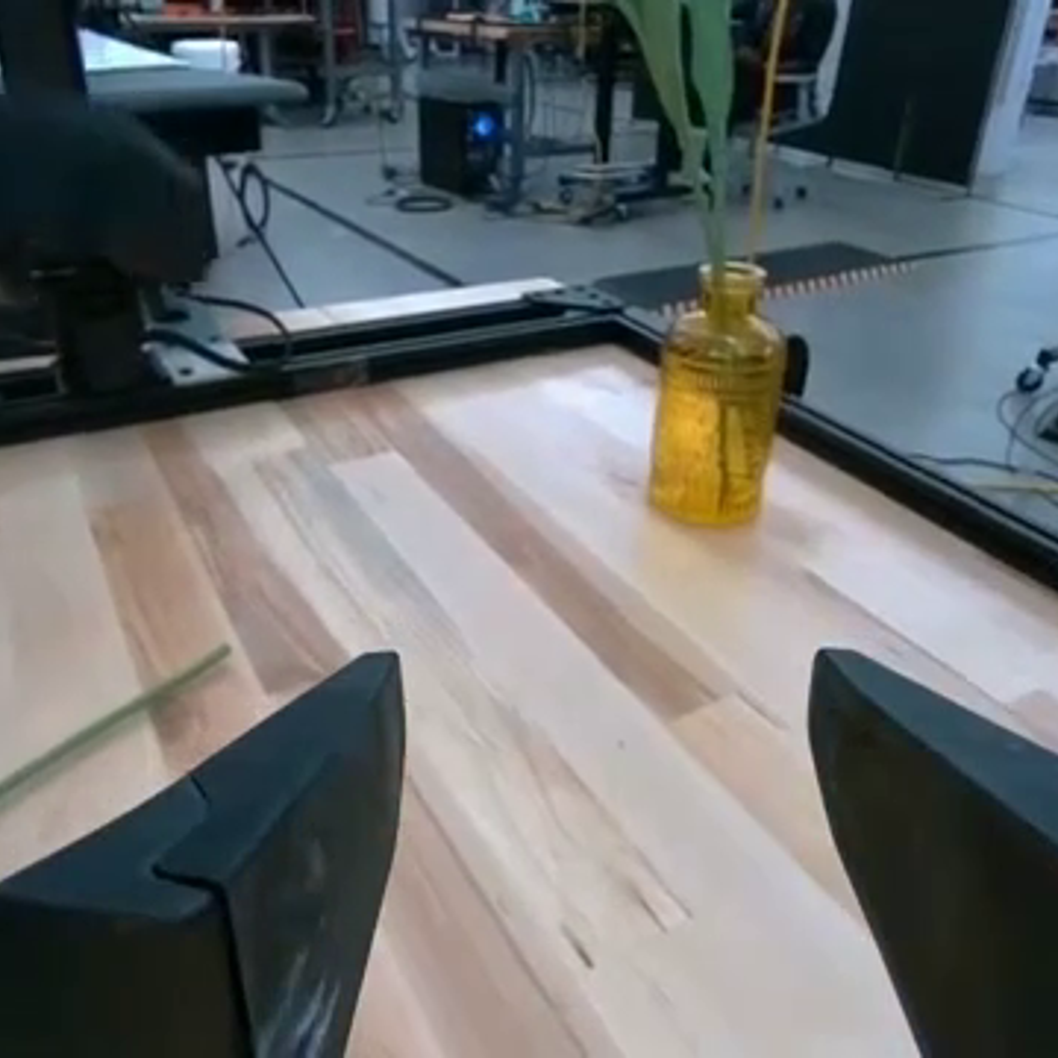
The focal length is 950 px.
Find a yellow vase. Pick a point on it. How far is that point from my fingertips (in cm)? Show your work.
Where the fingertips would meet: at (613, 695), depth ≈ 10.9 cm
Yellow vase: at (727, 351), depth ≈ 47.3 cm
Ahead = object depth − fingertip depth = 47.3 − 10.9 = 36.4 cm
Right of the fingertips ≈ 9.3 cm
Down from the fingertips ≈ -11.0 cm
Distance = √(ahead² + right² + down²) = √(36.4² + 9.3² + (-11.0)²) = 39.1 cm
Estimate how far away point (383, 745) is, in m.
0.091
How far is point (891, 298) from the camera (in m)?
3.703
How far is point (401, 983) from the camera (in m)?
0.274
